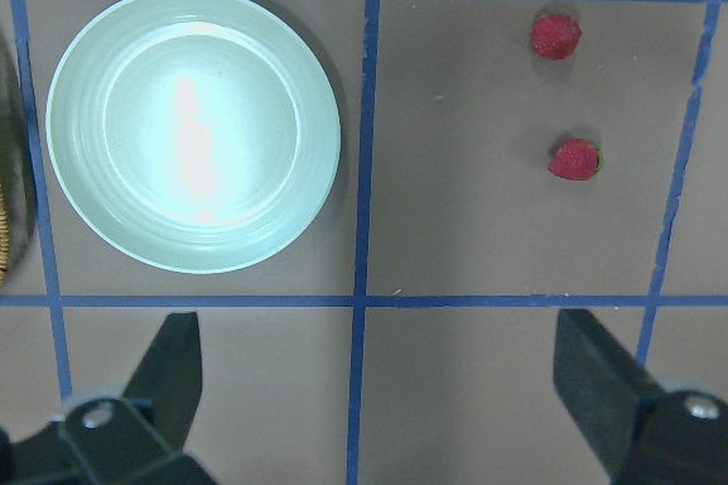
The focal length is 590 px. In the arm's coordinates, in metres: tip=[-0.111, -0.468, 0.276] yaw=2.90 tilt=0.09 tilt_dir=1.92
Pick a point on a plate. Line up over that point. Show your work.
Plate: pixel (193, 131)
Where the gripper would land: (340, 133)
Offset right in the image: about -0.102 m
Offset up in the image: about 0.002 m
Image right, in the arm's axes = (cos(yaw), sin(yaw)) = (cos(2.90), sin(2.90)) = (-0.971, 0.239)
Image up, in the arm's axes = (-sin(yaw), cos(yaw)) = (-0.239, -0.971)
Move = offset right * image right + offset up * image up = -0.102 * (-0.971, 0.239) + 0.002 * (-0.239, -0.971) = (0.099, -0.026) m
Goal = tip + move = (-0.111, -0.468) + (0.099, -0.026) = (-0.012, -0.494) m
Length of the move = sqrt(0.099^2 + (-0.026)^2) = 0.102 m
Lined up before moving (within 0.02 m)? 0.102 >= 0.02, so no
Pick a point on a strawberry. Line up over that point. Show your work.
Strawberry: pixel (578, 159)
Where the gripper would land: (340, 133)
Offset right in the image: about 0.165 m
Offset up in the image: about -0.022 m
Image right, in the arm's axes = (cos(yaw), sin(yaw)) = (cos(2.90), sin(2.90)) = (-0.971, 0.239)
Image up, in the arm's axes = (-sin(yaw), cos(yaw)) = (-0.239, -0.971)
Move = offset right * image right + offset up * image up = 0.165 * (-0.971, 0.239) + (-0.022) * (-0.239, -0.971) = (-0.155, 0.061) m
Goal = tip + move = (-0.111, -0.468) + (-0.155, 0.061) = (-0.266, -0.407) m
Length of the move = sqrt((-0.155)^2 + 0.061^2) = 0.167 m
Lined up before moving (within 0.02 m)? 0.167 >= 0.02, so no
